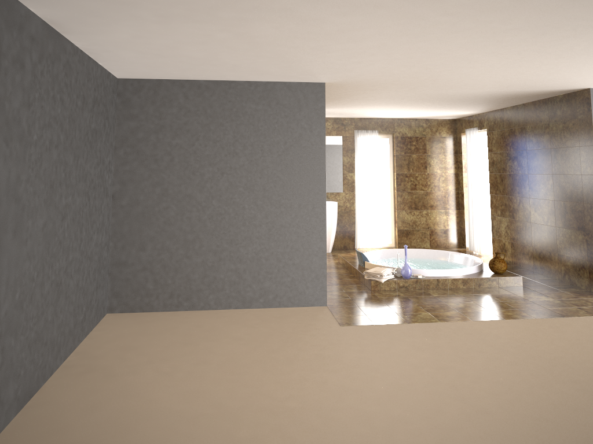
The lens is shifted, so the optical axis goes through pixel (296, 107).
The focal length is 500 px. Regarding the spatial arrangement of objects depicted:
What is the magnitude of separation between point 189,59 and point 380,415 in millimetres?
3180

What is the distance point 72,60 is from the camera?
13.1 feet

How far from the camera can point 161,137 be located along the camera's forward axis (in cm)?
552

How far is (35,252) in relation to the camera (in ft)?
10.8

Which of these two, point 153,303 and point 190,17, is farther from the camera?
point 153,303

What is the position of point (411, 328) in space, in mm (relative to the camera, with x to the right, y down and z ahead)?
(1085, 2095, 4725)

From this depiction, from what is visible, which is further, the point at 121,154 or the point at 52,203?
the point at 121,154

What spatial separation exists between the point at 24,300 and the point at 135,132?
2.52 metres

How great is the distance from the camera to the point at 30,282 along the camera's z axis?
3.25 meters

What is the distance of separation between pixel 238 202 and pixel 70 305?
198 centimetres

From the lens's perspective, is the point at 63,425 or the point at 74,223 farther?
the point at 74,223

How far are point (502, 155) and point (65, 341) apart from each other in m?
6.83

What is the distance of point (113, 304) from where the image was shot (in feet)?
17.2

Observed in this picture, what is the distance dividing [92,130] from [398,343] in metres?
3.31

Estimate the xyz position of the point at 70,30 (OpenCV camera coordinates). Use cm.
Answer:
(-164, -56, 364)

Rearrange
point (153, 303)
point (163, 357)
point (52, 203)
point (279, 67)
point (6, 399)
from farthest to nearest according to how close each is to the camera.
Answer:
point (153, 303) → point (279, 67) → point (163, 357) → point (52, 203) → point (6, 399)

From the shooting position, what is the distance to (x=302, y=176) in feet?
18.5

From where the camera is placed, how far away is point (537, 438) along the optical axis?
279 centimetres

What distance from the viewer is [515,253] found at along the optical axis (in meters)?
7.82

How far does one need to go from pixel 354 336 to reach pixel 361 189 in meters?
5.09

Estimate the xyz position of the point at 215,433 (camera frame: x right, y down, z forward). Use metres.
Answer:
(-0.46, 1.86, 2.84)

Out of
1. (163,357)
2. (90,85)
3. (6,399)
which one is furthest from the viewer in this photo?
(90,85)

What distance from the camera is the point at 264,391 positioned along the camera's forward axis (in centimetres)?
339
